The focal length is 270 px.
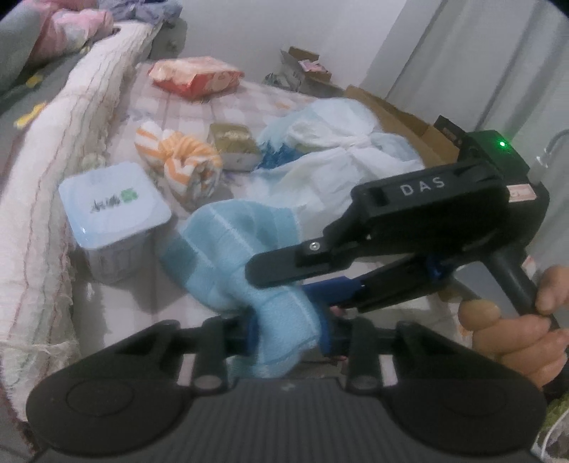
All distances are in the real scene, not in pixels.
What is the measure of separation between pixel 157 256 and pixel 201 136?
20.9 cm

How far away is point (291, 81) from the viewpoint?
5.448ft

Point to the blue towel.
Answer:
[242,249]

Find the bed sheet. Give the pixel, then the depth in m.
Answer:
[230,103], 0.443 m

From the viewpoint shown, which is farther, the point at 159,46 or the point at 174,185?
the point at 159,46

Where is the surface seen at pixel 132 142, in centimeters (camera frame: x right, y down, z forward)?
(-18.8, -12.0, 26.1)

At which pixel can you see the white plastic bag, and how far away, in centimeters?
(341, 156), 25.0 centimeters

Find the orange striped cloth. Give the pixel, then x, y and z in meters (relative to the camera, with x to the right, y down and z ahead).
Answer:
(181,163), at (-0.102, -0.075, 0.227)

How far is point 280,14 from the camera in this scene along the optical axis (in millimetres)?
1396

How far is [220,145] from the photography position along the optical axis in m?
0.281

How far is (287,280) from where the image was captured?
0.132 metres

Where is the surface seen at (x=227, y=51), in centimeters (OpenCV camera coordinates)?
(-45.6, -138.7, 151.9)

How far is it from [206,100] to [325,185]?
328mm

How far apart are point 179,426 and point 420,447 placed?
49 millimetres

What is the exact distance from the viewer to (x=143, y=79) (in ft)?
1.279

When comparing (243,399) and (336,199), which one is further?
(336,199)

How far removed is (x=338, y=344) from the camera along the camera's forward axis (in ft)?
0.331

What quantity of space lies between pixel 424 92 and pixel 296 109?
1.405 meters

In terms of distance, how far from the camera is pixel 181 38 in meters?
1.315

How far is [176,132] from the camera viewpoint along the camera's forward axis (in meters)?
0.246

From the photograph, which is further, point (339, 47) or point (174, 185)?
point (339, 47)
